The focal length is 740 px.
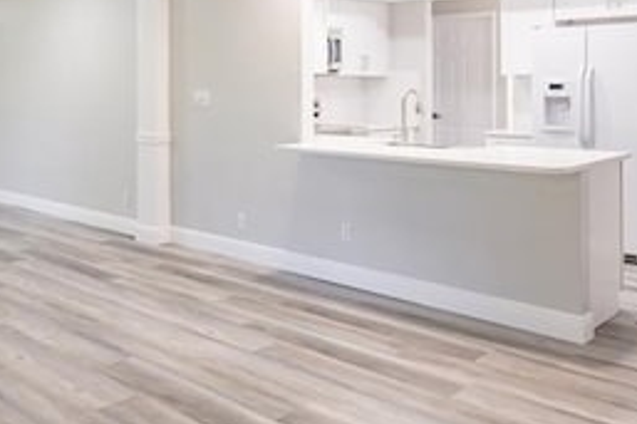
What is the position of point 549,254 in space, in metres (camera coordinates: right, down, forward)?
(1.23, 0.19, 4.33)

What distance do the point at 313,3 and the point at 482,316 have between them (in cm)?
236

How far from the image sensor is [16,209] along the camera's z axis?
25.3 feet

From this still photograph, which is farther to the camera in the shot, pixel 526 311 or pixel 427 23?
pixel 427 23

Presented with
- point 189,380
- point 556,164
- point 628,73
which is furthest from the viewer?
point 628,73

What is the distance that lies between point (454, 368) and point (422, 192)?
50.7 inches

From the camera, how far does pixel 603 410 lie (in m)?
3.44

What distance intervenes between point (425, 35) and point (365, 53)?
2.39ft

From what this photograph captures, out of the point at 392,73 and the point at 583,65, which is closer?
the point at 583,65

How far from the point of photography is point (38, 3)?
736cm

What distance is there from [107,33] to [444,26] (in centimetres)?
371

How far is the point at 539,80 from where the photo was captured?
6.33m

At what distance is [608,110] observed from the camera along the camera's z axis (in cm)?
604

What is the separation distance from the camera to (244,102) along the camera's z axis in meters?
5.60

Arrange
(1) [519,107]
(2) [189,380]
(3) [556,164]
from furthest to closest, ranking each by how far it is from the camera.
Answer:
(1) [519,107]
(3) [556,164]
(2) [189,380]

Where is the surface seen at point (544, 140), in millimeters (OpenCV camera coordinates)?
(1830, -637, 6379)

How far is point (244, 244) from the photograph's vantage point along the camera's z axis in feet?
19.0

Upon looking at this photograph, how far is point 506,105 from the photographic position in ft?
24.8

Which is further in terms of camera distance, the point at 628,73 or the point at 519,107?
the point at 519,107

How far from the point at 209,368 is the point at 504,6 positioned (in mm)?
4771

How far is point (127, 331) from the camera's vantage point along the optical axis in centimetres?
413

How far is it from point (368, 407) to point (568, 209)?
5.56ft

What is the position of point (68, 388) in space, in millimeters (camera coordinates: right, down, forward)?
(-1143, 782, 3376)
